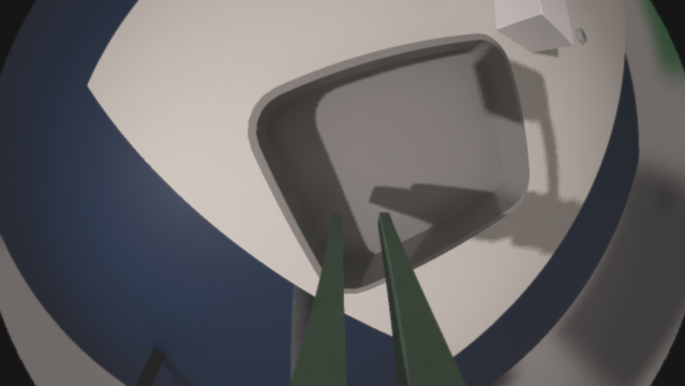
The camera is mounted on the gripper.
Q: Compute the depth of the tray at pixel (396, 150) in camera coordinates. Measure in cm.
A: 13.4 centimeters.
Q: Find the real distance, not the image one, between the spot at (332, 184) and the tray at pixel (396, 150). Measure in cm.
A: 4.4 centimeters.
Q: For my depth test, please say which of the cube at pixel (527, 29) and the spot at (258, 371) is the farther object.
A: The spot at (258, 371).
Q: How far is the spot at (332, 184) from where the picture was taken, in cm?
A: 13.4 centimeters.
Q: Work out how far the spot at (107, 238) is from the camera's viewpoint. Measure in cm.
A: 75.3 centimeters.
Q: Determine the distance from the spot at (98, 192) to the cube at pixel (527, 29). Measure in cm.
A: 154.5 centimeters.
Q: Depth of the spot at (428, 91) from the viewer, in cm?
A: 12.6 centimeters.
